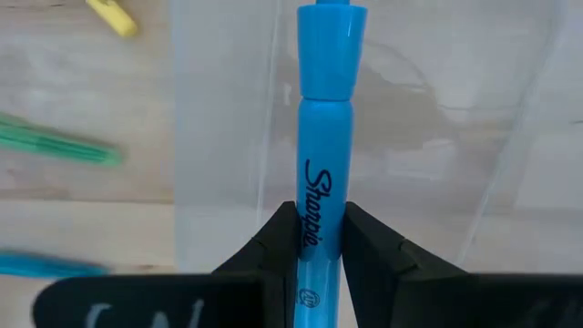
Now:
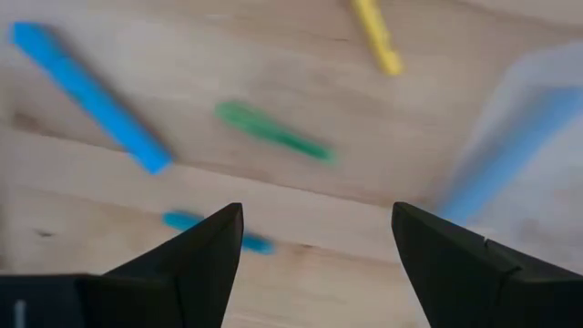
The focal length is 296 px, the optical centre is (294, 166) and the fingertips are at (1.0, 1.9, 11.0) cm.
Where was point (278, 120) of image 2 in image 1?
[33, 126]
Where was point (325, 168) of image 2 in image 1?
[114, 172]
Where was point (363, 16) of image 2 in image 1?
out of view
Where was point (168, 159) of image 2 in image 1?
out of view
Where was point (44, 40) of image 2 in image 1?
out of view
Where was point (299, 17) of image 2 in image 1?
out of view
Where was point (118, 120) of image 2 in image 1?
out of view
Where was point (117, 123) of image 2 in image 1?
out of view
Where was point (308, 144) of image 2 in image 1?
[81, 148]
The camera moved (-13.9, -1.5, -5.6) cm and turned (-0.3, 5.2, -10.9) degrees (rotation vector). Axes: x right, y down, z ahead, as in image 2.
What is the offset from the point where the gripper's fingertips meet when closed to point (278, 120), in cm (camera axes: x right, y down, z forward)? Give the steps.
Same point in image 1: (33, 126)
Lens distortion: small
Corrected for the turn = (33, 126) rotated by (0.3, -5.2, 10.9) degrees = (-5, 65)
Parallax in x = -5 − 278 = -283 px
Pixels from centre = -5 − 294 = -299 px
Depth = (focal length × move right − pixels from centre × move ahead) / parallax = (296 × (-13.9) − (-299) × (-5.6)) / (-283) = (-4114.4 − 1674.4) / (-283) = -5788.8 / (-283) = 20.5 cm
Right of the camera = (x − centre x) × depth / focal length = (278 − 294) × 20.5 / 296 = -1.1 cm
Down from the camera = (y − centre y) × depth / focal length = (120 − 166) × 20.5 / 296 = -3.2 cm
Offset = (right, down, depth) − fingertips = (-1.1, -3.2, 20.5) − (1.0, 1.9, 11.0) = (-2.1, -5.1, 9.5) cm
If I closed now, would that point be between the fingertips? no
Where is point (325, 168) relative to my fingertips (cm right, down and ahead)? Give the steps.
Same point in image 1: (114, 172)
Lens distortion: small
Corrected for the turn = (114, 172) rotated by (0.3, -5.2, 10.9) degrees = (77, 132)
Parallax in x = 77 − 325 = -248 px
Pixels from centre = 77 − 294 = -217 px
Depth = (focal length × move right − pixels from centre × move ahead) / parallax = (296 × (-13.9) − (-217) × (-5.6)) / (-248) = (-4114.4 − 1215.2) / (-248) = -5329.6 / (-248) = 21.5 cm
Right of the camera = (x − centre x) × depth / focal length = (325 − 294) × 21.5 / 296 = 2.3 cm
Down from the camera = (y − centre y) × depth / focal length = (168 − 166) × 21.5 / 296 = 0.1 cm
Offset = (right, down, depth) − fingertips = (2.3, 0.1, 21.5) − (1.0, 1.9, 11.0) = (1.3, -1.8, 10.5) cm
If I closed now, would that point be between the fingertips? no
